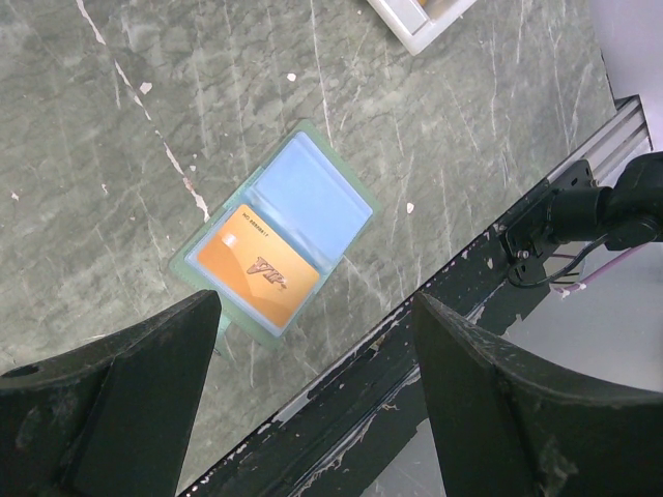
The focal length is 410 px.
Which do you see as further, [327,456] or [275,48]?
[327,456]

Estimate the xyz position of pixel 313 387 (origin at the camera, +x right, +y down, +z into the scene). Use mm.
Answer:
(-14, 115, 341)

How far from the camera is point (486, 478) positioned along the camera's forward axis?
0.282 ft

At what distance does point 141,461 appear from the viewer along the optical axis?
96 millimetres

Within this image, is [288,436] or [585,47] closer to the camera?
[288,436]

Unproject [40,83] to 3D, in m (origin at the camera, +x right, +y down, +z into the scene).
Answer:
(-0.176, -0.102, 0.243)

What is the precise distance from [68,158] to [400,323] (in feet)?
0.97

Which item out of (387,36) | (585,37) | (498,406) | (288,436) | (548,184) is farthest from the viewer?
(585,37)

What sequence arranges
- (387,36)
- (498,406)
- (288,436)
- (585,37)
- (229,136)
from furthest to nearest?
(585,37) → (387,36) → (288,436) → (229,136) → (498,406)

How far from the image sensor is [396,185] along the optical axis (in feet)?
1.25

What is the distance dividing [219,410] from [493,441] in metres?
0.26

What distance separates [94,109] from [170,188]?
6.7 centimetres

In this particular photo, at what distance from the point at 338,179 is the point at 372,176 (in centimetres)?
4.4

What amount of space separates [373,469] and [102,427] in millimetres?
341

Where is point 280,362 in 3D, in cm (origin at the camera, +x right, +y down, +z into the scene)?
(-4.0, 9.0, 32.6)

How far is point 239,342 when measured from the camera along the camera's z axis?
30.8 cm

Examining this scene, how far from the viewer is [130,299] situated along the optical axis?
0.27m

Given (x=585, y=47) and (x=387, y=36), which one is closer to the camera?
(x=387, y=36)

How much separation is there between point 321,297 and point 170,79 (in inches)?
7.89

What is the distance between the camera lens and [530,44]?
486 mm

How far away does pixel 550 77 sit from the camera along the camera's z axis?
50.7cm

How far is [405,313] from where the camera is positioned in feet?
1.28

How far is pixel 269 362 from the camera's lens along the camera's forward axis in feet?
1.05
